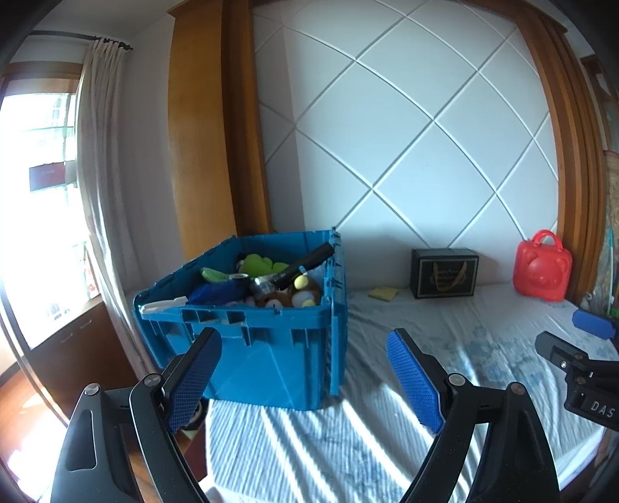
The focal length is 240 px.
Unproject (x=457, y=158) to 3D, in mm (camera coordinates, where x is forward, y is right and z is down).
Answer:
(785, 642, -447)

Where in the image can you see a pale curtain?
[97, 163]

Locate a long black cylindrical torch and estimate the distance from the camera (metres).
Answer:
(306, 261), 0.517 metres

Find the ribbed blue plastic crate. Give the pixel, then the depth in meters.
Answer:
[271,348], 0.388 meters

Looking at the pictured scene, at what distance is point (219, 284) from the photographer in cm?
45.3

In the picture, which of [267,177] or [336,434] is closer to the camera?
[336,434]

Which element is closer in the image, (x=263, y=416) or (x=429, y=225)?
(x=263, y=416)

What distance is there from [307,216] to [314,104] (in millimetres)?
495

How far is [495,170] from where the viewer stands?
2.461ft

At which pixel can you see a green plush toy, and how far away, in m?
(257, 264), 0.847 m

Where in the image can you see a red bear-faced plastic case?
(542, 271)

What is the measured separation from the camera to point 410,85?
28.28 inches

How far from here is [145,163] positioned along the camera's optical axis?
1.093m

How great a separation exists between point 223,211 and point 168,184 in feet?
1.765

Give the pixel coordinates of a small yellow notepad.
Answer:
(383, 293)

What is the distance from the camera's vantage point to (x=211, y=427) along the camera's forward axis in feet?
1.385

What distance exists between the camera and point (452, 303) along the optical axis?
81.3 cm

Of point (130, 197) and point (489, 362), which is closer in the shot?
point (489, 362)

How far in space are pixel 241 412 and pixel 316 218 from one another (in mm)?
786

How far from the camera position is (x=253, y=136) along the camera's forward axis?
2.712ft

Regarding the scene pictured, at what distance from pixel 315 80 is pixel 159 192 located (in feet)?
3.328

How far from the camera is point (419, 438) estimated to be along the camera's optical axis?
0.344 metres

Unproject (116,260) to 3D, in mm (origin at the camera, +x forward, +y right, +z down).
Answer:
(1122, -1151, -28)
